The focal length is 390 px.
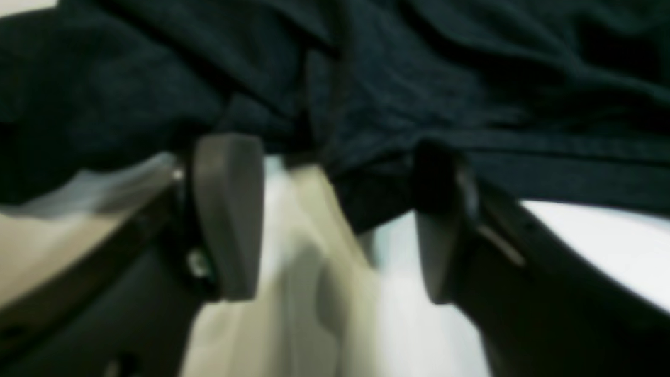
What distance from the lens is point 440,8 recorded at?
0.412 ft

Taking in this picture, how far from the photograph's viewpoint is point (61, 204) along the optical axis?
5.21 inches

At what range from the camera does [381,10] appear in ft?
0.42

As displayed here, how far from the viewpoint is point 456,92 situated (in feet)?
0.41

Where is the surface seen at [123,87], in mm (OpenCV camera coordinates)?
(-65, -31, 121)

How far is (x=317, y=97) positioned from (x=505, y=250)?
7.4 centimetres

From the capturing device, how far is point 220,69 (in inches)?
4.82

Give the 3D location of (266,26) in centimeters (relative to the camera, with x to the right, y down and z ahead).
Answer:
(-2.2, -5.1, 12.3)

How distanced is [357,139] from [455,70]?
0.131 ft

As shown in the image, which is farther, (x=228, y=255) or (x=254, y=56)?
(x=254, y=56)

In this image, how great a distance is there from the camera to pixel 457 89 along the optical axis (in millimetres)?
124

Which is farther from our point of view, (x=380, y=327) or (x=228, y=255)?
(x=380, y=327)

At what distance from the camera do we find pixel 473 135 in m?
0.12

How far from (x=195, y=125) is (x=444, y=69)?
8.2 centimetres

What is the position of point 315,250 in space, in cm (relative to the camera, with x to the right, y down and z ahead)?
(-0.6, 2.0, 12.6)

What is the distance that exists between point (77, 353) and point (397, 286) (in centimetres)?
8.8

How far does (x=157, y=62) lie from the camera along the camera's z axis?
0.12 m

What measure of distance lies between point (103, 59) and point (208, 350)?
0.10 m

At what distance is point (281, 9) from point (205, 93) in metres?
0.04

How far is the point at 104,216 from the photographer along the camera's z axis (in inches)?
5.17
